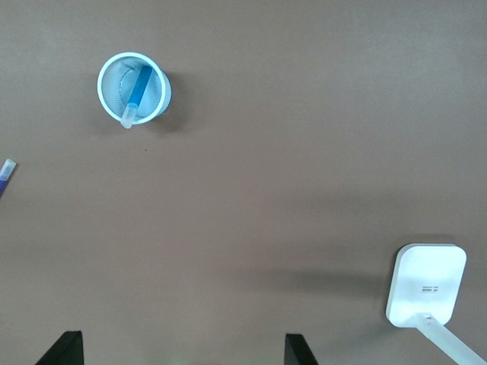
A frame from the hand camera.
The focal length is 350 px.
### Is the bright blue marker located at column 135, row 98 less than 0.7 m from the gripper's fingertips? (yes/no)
Yes.

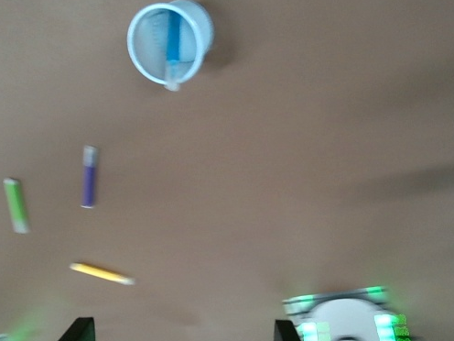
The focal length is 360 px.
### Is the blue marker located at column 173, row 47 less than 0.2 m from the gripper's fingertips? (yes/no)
No.

